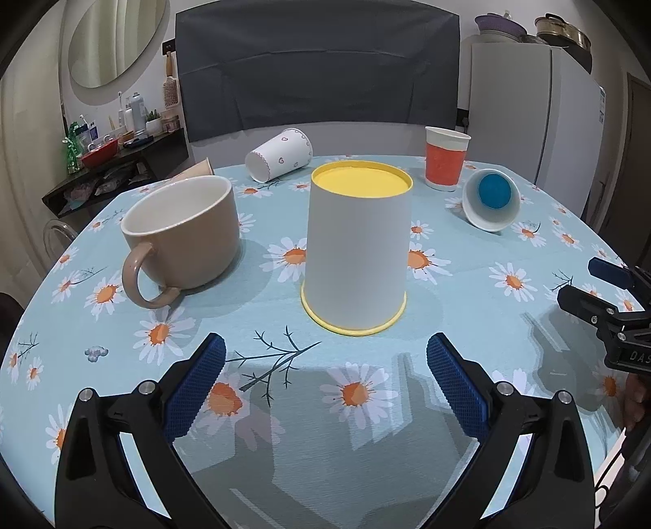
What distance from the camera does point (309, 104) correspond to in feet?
2.657

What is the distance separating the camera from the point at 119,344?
13.9 cm

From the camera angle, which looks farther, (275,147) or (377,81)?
(377,81)

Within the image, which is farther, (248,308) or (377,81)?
(377,81)

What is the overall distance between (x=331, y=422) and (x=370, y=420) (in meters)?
0.020

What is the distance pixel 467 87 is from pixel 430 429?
4.163 feet

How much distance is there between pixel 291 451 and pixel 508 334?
165 mm

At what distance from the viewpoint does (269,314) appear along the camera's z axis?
0.170m

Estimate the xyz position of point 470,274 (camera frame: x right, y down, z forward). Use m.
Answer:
(0.129, 0.008, 0.197)

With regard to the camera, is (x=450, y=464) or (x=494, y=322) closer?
(x=450, y=464)

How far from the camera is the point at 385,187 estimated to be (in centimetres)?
11.4

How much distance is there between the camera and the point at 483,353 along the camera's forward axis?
0.136 metres

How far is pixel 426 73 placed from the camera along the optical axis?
2.461ft

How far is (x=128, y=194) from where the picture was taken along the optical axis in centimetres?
40.2

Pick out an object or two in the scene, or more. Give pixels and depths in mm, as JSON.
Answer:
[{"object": "heart-print cup", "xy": [281, 155], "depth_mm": 343}, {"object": "orange-banded cup", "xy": [446, 159], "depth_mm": 305}, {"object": "beige mug", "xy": [183, 240], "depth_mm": 144}]

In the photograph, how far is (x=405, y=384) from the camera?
0.416ft

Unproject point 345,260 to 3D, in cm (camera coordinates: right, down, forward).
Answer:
(1.0, -0.3, 12.6)

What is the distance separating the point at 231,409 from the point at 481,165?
670mm
